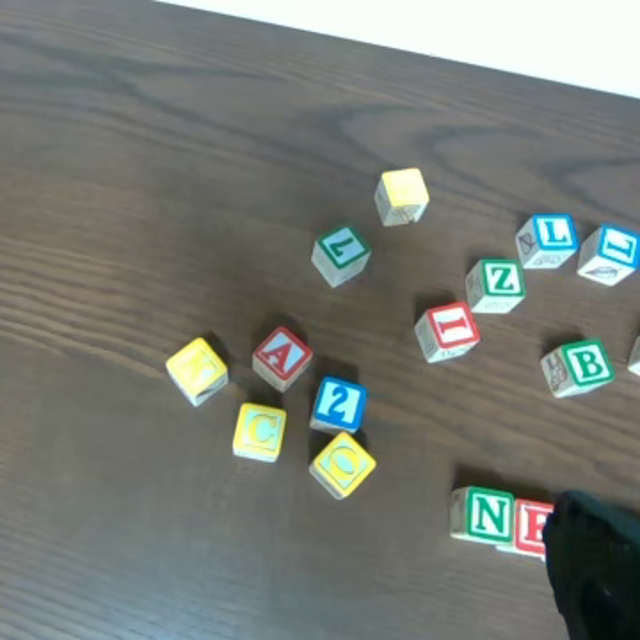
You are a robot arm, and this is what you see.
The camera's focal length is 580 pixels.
Operator: what sideways move puts the gripper in line with the block at (612, 246)? In mm, please. Answer in a sentence.
Robot: Lining my fingers up with the block at (612, 246) takes a sideways move of 259 mm right.
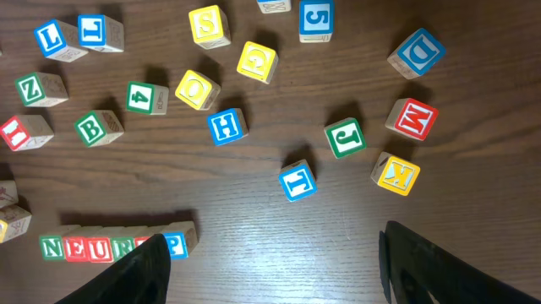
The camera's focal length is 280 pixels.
Operator: what sideways move puts the gripper in line with the block at (55, 35)? In mm, please. Answer in a sentence.
Robot: Lining my fingers up with the block at (55, 35) takes a sideways move of 221 mm left.
